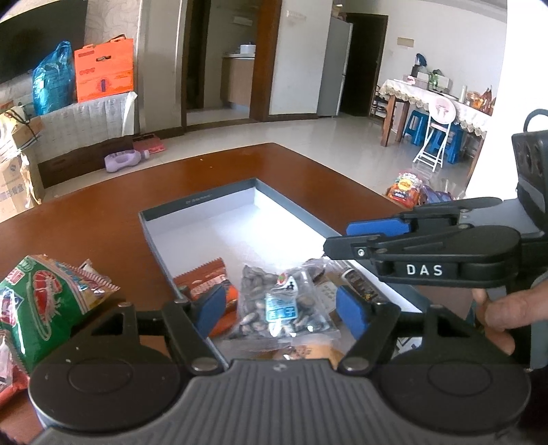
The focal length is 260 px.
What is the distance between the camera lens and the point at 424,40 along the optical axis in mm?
2979

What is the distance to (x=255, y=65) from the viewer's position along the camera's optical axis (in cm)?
248.5

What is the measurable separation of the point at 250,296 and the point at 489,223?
0.188 metres

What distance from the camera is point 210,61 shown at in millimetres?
3003

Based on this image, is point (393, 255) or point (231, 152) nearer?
point (393, 255)

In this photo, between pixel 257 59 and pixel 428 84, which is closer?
pixel 257 59

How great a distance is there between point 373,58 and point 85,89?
4662 mm

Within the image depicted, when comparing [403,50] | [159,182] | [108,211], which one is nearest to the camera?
[108,211]

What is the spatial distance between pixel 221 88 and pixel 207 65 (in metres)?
0.438

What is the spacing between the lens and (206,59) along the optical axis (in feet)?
9.696

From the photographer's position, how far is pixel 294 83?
2.751 m

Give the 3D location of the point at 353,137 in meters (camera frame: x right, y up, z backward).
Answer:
(0.871, 1.039, -2.734)

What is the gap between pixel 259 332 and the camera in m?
0.173

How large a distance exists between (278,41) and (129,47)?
5.843ft

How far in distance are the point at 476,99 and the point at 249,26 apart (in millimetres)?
3290

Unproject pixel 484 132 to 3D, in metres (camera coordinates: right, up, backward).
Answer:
(1.961, 0.898, -1.680)

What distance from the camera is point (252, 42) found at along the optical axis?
3.154 m

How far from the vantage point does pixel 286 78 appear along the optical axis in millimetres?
2629

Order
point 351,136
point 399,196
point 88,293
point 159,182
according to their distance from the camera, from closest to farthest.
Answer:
point 88,293
point 159,182
point 399,196
point 351,136

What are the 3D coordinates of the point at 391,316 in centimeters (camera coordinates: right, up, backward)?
(4.1, -3.3, -8.2)

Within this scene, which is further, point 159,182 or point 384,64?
point 384,64

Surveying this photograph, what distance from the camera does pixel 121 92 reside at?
50.08 inches

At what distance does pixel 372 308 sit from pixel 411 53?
508.9cm
